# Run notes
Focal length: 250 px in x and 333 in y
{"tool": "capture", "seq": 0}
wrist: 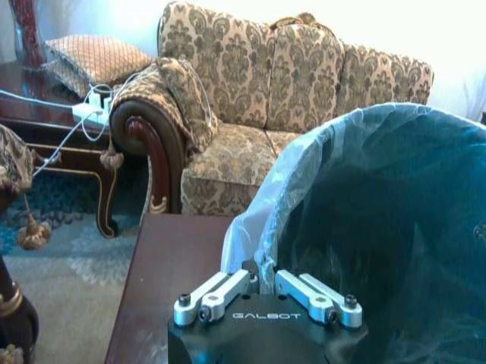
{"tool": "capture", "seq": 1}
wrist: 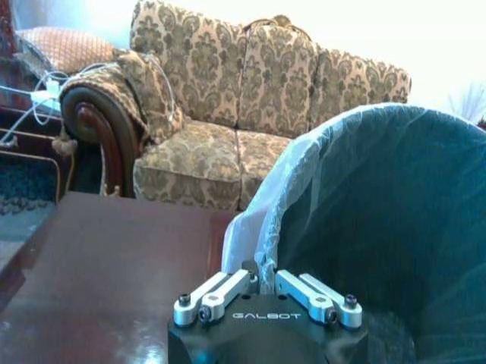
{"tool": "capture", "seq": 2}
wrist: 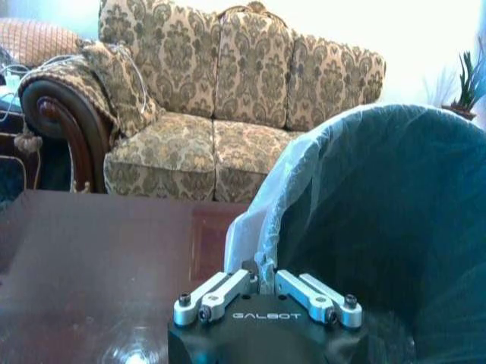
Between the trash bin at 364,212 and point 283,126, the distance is 157 cm.
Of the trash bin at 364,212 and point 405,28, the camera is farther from point 405,28.
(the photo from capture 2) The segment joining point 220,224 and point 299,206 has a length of 55 cm.
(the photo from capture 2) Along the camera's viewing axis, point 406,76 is 225 cm out.
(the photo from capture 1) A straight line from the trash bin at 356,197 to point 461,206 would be 11 cm long.
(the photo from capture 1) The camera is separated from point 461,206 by 27 cm.
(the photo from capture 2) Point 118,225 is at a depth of 70 cm.
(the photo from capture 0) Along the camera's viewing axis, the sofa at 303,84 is 172 cm out.
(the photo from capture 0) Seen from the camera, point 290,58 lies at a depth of 169 cm.
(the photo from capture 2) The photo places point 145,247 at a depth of 65 cm.
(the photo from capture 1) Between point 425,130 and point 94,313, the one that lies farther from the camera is point 94,313.
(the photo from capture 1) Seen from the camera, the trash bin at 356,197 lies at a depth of 29 cm.
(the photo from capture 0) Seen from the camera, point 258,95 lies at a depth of 169 cm.
